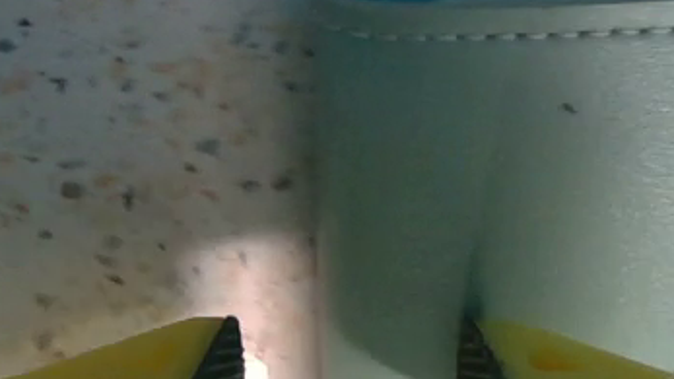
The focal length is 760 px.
> What distance is the wallet at (622, 146) from the robot's fingertips? Answer in cm.
4.1
